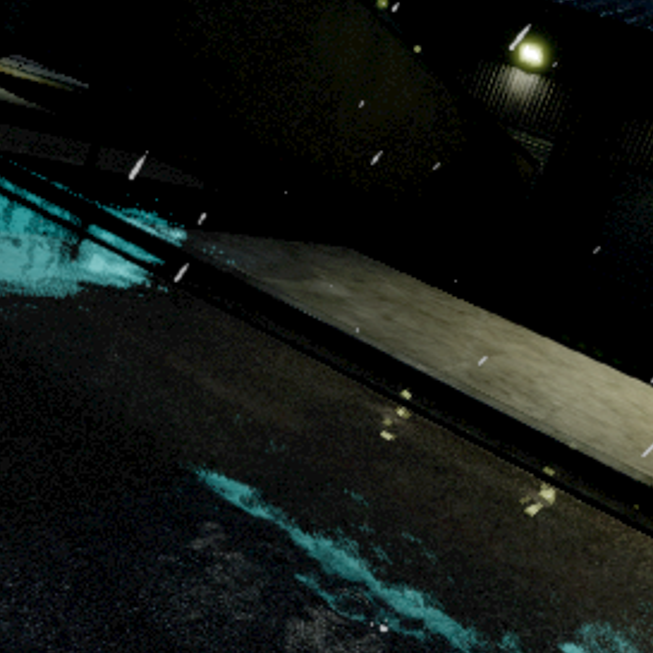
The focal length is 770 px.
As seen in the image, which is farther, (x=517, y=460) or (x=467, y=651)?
(x=517, y=460)

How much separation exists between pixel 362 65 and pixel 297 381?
712 cm

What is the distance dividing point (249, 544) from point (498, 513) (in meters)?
2.23

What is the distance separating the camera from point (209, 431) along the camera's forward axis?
5.38 m

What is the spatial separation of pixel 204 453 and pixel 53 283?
312 centimetres

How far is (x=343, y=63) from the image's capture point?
11968mm

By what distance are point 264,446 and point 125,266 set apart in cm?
405

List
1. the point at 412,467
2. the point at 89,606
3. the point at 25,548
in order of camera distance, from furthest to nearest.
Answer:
the point at 412,467 > the point at 25,548 > the point at 89,606

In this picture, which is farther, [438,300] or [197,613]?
[438,300]

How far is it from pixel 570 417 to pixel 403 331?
2277 mm

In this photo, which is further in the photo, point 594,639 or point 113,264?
point 113,264

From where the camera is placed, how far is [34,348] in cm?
584

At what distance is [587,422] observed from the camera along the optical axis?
7927 mm

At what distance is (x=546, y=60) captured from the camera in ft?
67.4

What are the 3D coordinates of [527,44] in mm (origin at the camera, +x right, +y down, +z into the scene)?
(5575, -7595, 20815)

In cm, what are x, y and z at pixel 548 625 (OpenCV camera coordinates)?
(132, 176, 424)

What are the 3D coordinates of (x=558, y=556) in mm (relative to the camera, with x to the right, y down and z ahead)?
(1666, 1645, 5172)

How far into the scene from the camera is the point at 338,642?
11.7 feet

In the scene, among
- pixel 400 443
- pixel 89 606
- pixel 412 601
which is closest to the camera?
pixel 89 606

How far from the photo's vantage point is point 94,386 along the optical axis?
5517mm

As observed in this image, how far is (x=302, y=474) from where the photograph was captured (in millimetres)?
5178

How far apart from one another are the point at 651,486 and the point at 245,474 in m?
3.81

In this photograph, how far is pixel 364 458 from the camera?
578 cm
